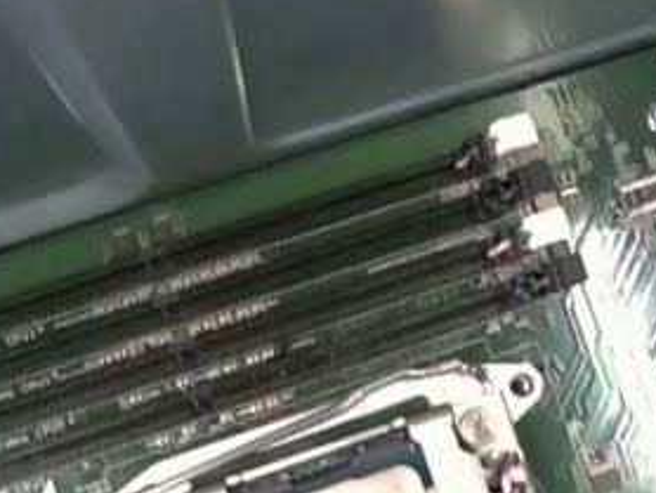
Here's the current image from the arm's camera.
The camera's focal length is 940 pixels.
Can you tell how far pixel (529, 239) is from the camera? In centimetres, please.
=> About 19.0 cm.
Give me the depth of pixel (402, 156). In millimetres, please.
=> 206 mm, roughly.
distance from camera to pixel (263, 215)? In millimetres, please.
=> I'd say 203 mm.
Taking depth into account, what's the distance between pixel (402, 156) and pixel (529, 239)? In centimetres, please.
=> approx 3.4 cm
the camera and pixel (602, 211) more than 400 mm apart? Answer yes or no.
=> no
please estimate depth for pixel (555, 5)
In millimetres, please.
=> The camera is 178 mm from pixel (555, 5).
